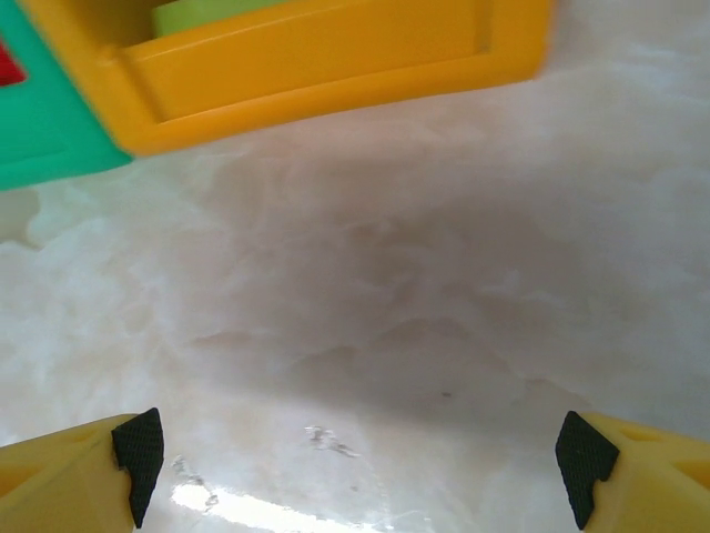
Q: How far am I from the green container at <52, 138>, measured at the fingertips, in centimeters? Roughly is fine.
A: 12 cm
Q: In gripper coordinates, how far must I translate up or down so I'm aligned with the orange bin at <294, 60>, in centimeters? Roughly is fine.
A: up by 7 cm
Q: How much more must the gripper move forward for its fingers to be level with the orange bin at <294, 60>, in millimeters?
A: 55 mm
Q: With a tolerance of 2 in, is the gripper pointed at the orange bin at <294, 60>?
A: no
